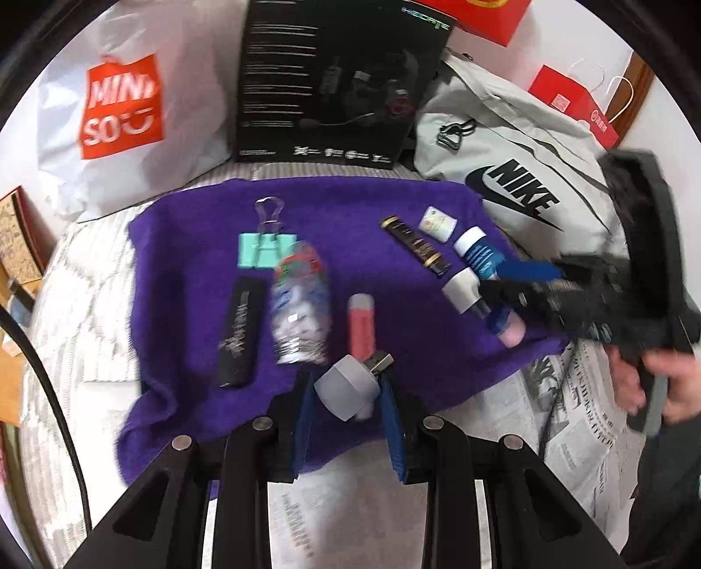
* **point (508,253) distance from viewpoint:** 245 mm
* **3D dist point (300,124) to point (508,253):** 269 mm
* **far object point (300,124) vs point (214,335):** point (300,124)
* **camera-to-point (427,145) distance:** 299 mm
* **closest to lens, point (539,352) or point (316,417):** point (316,417)
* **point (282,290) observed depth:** 161 mm
